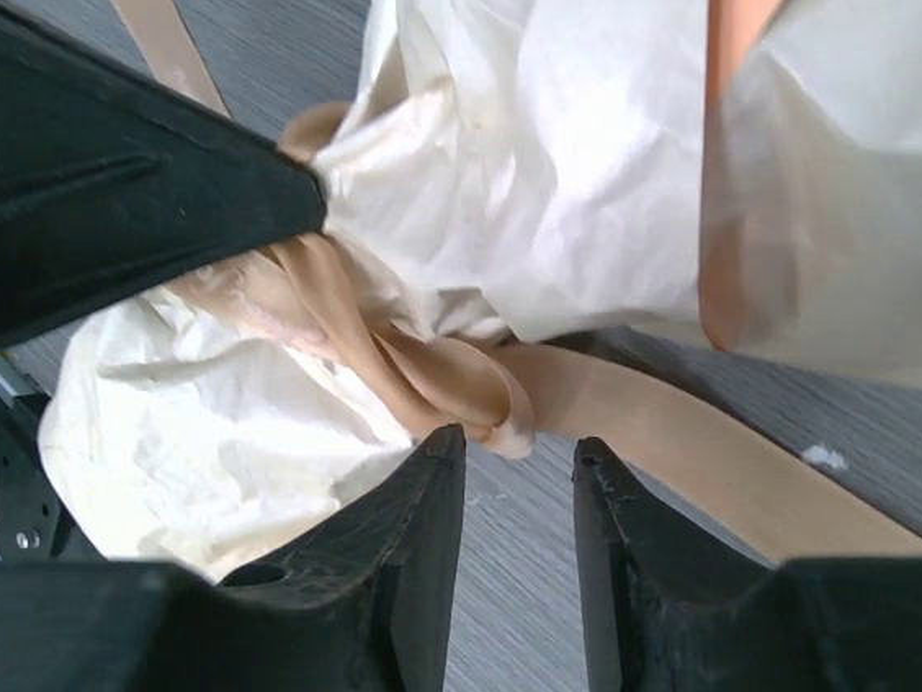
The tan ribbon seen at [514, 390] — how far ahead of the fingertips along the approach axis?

2 centimeters

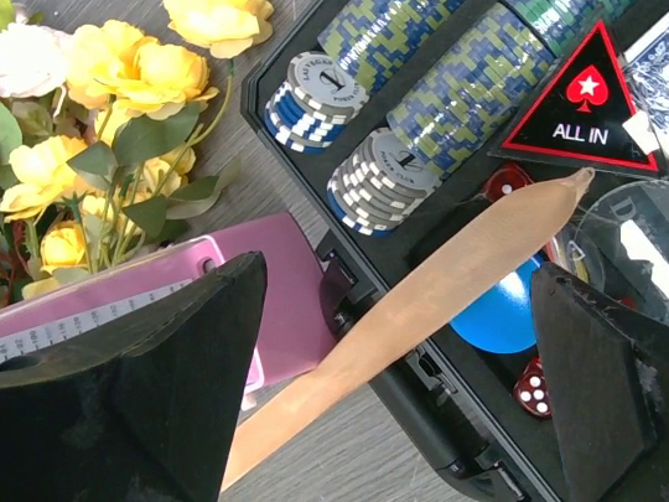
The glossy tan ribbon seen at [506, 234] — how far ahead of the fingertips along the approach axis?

4 centimeters

